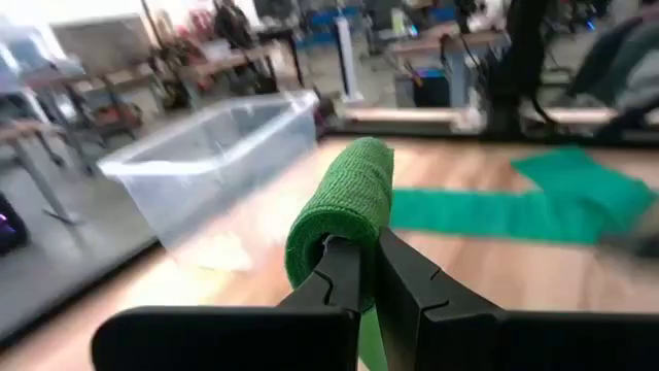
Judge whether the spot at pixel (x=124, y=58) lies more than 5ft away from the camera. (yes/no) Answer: yes
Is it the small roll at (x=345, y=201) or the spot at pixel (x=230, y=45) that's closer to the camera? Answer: the small roll at (x=345, y=201)
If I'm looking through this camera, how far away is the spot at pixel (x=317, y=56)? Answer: 15.4ft
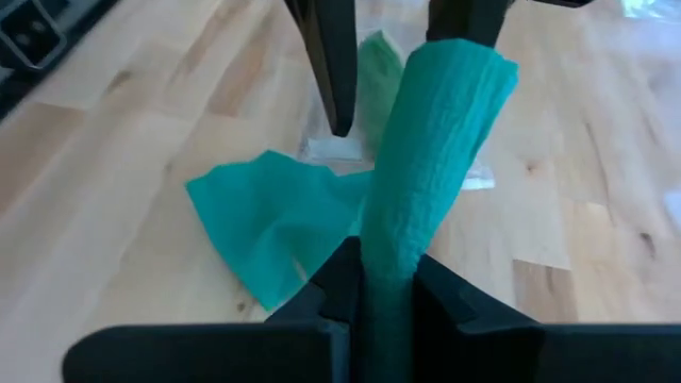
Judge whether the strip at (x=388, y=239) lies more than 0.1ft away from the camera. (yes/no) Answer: yes
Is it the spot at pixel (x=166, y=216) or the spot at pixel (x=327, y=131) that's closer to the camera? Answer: the spot at pixel (x=166, y=216)
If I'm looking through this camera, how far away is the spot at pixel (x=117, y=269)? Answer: 0.7ft
